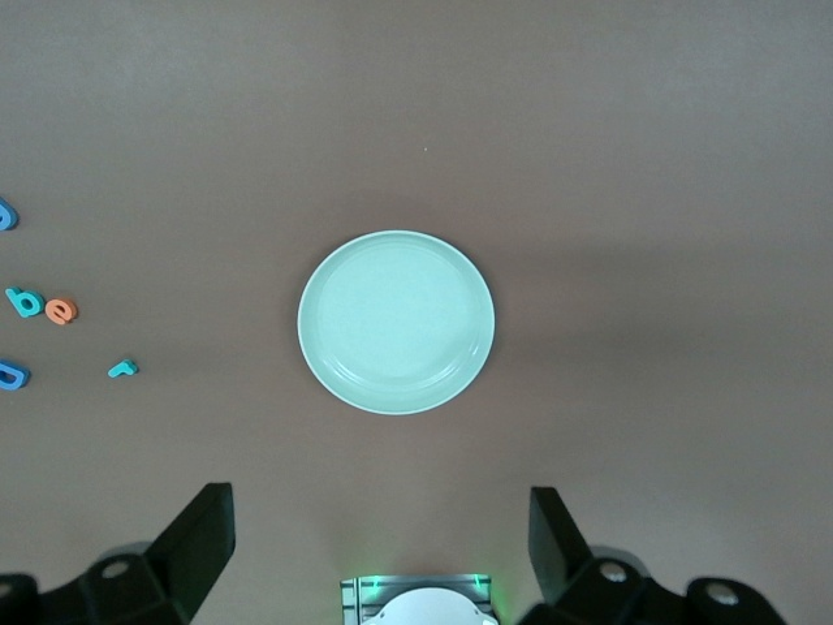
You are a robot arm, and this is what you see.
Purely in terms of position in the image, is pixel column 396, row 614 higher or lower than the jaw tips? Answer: lower
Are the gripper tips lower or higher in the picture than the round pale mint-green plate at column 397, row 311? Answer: lower
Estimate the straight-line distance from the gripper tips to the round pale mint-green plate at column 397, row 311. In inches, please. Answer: 14.5
